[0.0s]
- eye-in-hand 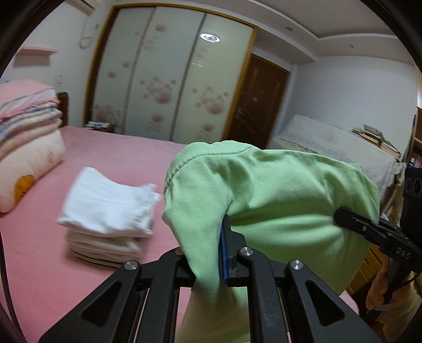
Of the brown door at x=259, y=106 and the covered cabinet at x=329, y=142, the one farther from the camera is the brown door.
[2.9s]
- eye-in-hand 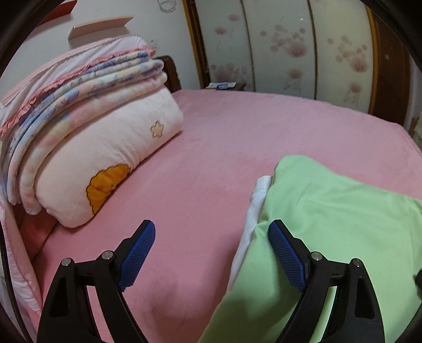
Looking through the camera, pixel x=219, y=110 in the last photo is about 2.7 feet away.
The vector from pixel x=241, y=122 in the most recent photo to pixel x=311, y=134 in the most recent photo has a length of 1.0 feet.
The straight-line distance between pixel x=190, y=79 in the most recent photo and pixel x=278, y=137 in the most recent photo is 5.1 feet.
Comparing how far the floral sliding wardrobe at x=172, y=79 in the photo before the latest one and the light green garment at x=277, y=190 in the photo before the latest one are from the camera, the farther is the floral sliding wardrobe.
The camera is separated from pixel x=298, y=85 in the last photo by 4.3 feet.
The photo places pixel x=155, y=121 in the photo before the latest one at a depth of 6.6 feet.
